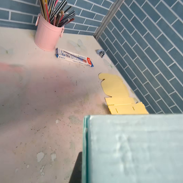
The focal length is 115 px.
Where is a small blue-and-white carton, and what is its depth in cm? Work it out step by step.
Location: (74, 57)
Endpoints: (55, 52), (92, 63)
Span in the image = √((92 - 55)² + (63 - 52)²) = 39 px
Physical span ≈ 19.8 cm
Depth = focal length · physical span / span in the image = 115 · 19.8 / 39 = 58.4 cm
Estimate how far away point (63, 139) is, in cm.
35.6
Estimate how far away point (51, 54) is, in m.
0.52
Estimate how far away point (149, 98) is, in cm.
76.1
